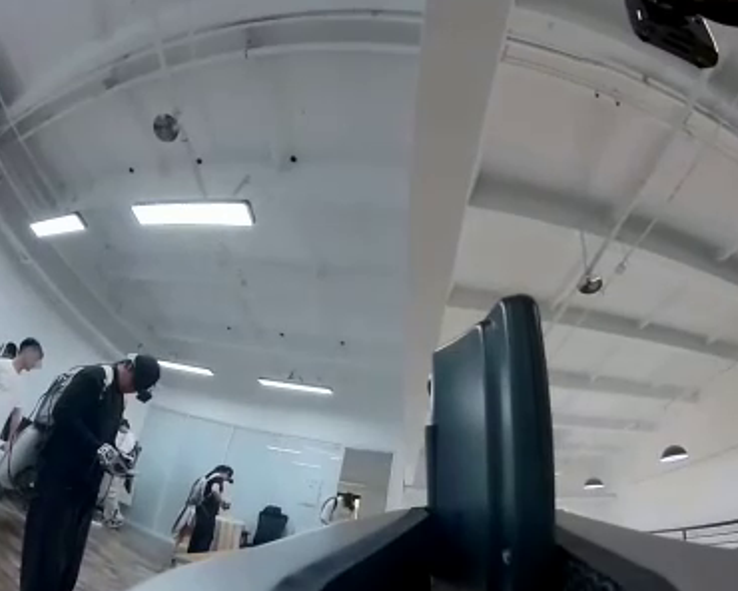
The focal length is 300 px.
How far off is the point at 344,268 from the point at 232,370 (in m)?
4.080

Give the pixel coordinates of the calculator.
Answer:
[495,500]

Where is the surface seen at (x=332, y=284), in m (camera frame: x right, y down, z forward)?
(-0.481, -0.145, 4.129)

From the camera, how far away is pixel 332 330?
194.09 inches

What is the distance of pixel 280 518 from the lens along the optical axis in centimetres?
462.3

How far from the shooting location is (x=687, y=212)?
6.166ft

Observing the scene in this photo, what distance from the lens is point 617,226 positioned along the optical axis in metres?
1.797

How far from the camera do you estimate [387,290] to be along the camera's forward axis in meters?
3.966

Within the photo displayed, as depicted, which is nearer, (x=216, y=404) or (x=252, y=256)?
(x=252, y=256)

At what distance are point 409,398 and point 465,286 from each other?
1.802 m

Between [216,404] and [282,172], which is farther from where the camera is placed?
[216,404]

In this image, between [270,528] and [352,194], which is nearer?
[352,194]

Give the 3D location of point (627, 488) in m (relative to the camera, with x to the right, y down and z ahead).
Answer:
(6.383, 4.793, 4.734)

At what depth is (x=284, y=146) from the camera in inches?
111.42

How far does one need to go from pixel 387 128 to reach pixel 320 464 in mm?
5442

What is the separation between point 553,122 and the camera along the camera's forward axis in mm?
1959

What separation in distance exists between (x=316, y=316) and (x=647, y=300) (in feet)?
15.354

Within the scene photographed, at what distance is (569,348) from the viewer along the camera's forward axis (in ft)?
12.617
